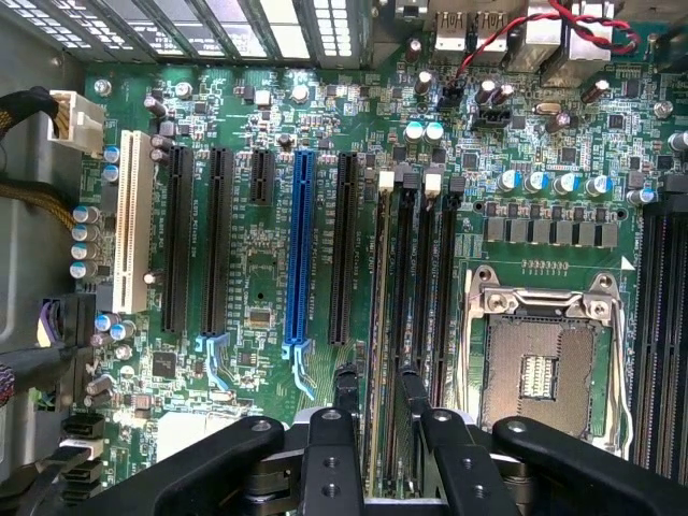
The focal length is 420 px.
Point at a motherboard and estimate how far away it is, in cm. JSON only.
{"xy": [309, 223], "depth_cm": 20.0}
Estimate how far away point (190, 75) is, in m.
0.208
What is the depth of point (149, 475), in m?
0.081
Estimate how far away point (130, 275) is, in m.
0.196
